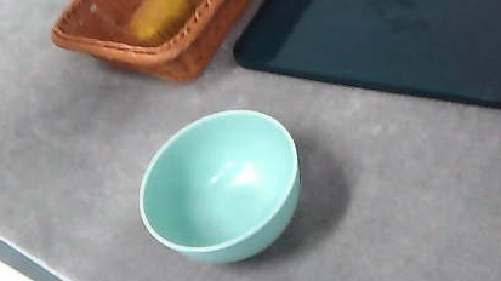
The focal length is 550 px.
Measure the width of the bowl at (222, 183) from the image. Use a full sentence.
Answer: Edge to edge, the bowl at (222, 183) spans 11.5 centimetres.
Check which of the bowl at (222, 183) and the yellowish fruit at (160, 13) is farther from the camera. Use a full sentence.
Answer: Comparing the bowl at (222, 183) with the yellowish fruit at (160, 13), the object at greater depth is the yellowish fruit.
